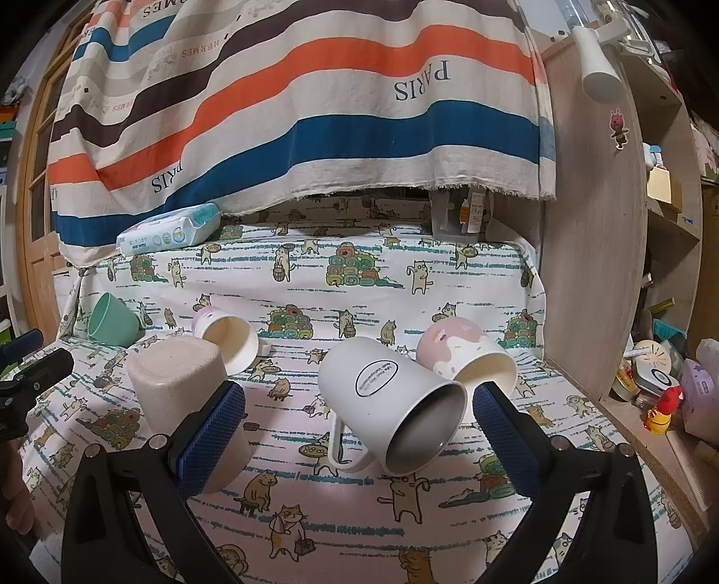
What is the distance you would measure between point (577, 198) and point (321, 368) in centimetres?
39.1

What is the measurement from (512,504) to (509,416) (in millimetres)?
149

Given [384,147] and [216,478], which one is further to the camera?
[384,147]

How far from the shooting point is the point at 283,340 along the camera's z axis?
0.424 m

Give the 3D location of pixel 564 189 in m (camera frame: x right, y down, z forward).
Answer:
(0.298, -0.165, 0.296)

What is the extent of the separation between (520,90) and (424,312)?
1.258 feet

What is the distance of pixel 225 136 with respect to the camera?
37.5cm

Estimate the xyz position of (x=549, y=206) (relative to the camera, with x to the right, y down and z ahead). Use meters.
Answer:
(0.298, -0.151, 0.341)

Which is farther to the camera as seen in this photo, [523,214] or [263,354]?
[523,214]

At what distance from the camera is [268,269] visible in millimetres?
394

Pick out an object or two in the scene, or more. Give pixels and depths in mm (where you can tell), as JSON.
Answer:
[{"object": "beige square cup", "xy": [188, 395], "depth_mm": 140}, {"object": "green cup", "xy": [112, 321]}, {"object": "baby wipes pack", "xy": [168, 231], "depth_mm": 377}, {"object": "pink-and-white cup", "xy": [467, 359], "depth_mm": 221}, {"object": "black oval label", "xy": [378, 378], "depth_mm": 195}]

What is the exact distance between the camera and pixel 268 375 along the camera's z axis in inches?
12.91

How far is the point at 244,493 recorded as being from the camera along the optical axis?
0.160 meters

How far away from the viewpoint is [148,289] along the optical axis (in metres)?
0.406

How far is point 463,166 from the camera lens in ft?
0.962

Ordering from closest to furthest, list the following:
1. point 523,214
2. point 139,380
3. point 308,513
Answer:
point 139,380, point 308,513, point 523,214

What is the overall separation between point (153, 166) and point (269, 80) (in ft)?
1.009

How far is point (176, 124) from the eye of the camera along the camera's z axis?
0.385 m
